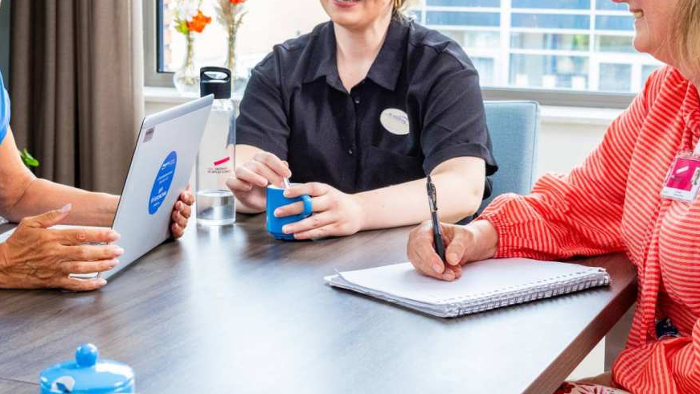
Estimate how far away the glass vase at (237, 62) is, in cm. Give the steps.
Edge pixels: (228, 36), (240, 97)
Real size: about 20.9 cm
Size in the image = sqrt((240 - 228)^2 + (97 - 36)^2) = 62 px
Focal length: about 1090 px
Distance from the camera = focal length * real size / size in the image = 1090 * 20.9 / 62 = 367.4 cm
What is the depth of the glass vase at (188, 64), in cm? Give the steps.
Edge pixels: (186, 34), (186, 93)
Real size: about 20.3 cm
Size in the image = 93 - 34 = 59 px
Distance from the camera = focal length * real size / size in the image = 1090 * 20.3 / 59 = 375.0 cm
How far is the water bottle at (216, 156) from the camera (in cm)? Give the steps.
Edge pixels: (216, 66), (216, 225)
Real size: about 29.8 cm
Size in the image = 225 - 66 = 159 px
Distance from the camera = focal length * real size / size in the image = 1090 * 29.8 / 159 = 204.3 cm
